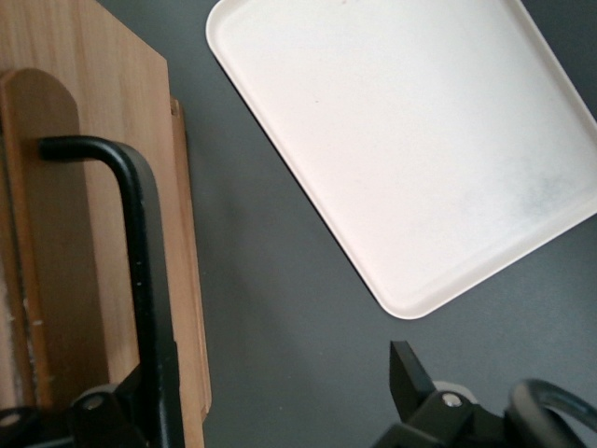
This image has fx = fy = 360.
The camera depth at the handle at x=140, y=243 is four inches.
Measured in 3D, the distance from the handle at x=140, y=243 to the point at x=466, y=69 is fourteen inches.
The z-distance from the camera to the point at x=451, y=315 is fifteen inches.
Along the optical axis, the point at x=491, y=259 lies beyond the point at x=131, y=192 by ten inches.
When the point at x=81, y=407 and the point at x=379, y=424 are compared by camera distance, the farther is the point at x=379, y=424.
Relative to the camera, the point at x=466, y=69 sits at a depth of fourteen inches.
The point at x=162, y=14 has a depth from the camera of fifteen inches.
